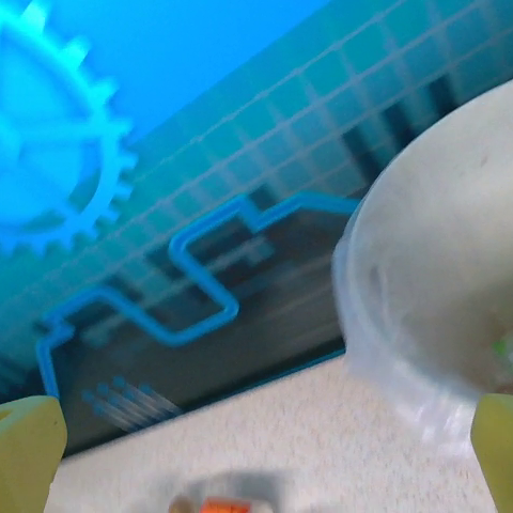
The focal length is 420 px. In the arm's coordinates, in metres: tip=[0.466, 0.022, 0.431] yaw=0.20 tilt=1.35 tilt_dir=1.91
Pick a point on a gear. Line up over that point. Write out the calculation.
Gear: at (3, 128)
Going straight down, the gripper lands: below the image
Offset right in the image ~ -0.242 m
Offset up in the image ~ 0.327 m
Image right, in the arm's axes = (cos(yaw), sin(yaw)) = (cos(0.20), sin(0.20)) = (0.980, 0.199)
Image up, in the arm's axes = (-sin(yaw), cos(yaw)) = (-0.199, 0.980)
Move = offset right * image right + offset up * image up = -0.242 * (0.980, 0.199) + 0.327 * (-0.199, 0.980) = (-0.302, 0.272) m
Goal = tip + move = (0.466, 0.022) + (-0.302, 0.272) = (0.164, 0.294) m
Length of the move = sqrt((-0.302)**2 + 0.272**2) = 0.406 m
Lined up to begin with (within 0.02 m)? 0.406 >= 0.02, so no
